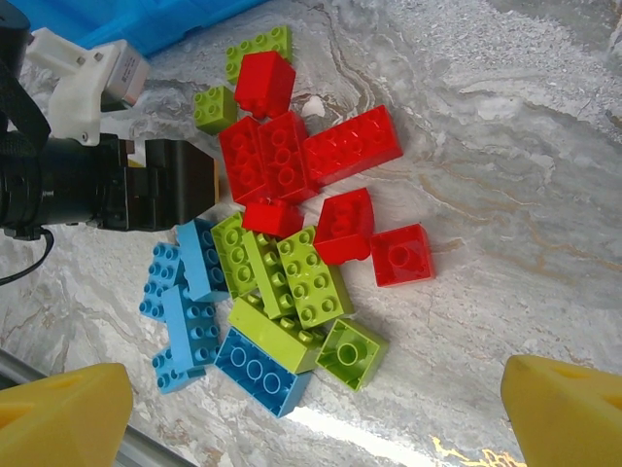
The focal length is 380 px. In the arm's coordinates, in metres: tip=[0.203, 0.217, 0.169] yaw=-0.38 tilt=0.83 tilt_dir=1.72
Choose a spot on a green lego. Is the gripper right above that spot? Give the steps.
Green lego: pixel (352, 352)
Going straight down, the gripper lands at: (442, 348)
Offset right in the picture ~ -0.052 m
Offset up in the picture ~ -0.002 m
Picture right, in the arm's axes = (cos(yaw), sin(yaw)) = (cos(-0.38), sin(-0.38)) = (0.929, -0.371)
Picture up, in the arm's axes = (-sin(yaw), cos(yaw)) = (0.371, 0.929)
Move = offset right * picture right + offset up * picture up = -0.052 * (0.929, -0.371) + (-0.002) * (0.371, 0.929) = (-0.049, 0.017) m
New position = tip + move = (0.203, 0.217) + (-0.049, 0.017) = (0.154, 0.234) m
Distance to move = sqrt((-0.049)**2 + 0.017**2) = 0.052 m
Lined up (within 0.02 m)? 0.052 >= 0.02, so no
